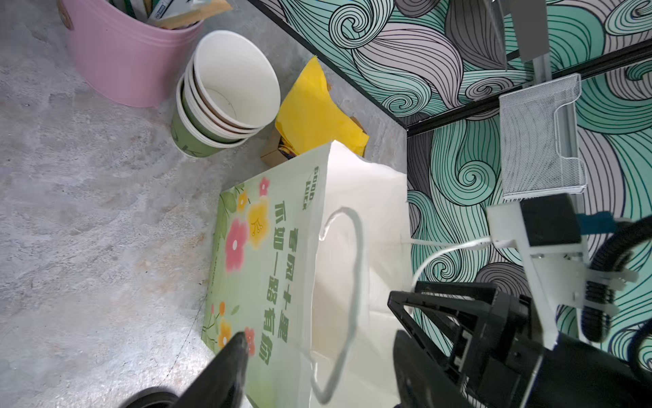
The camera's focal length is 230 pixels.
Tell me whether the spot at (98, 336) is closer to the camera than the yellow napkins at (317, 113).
yes
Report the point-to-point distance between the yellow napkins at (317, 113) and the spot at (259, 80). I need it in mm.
238 mm
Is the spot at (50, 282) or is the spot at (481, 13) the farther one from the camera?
the spot at (481, 13)
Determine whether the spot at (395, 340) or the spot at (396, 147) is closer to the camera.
the spot at (395, 340)
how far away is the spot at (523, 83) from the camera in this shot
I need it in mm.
670 mm
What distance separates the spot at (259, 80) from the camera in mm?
255 mm
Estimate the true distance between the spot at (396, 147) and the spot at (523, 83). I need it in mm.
383 mm
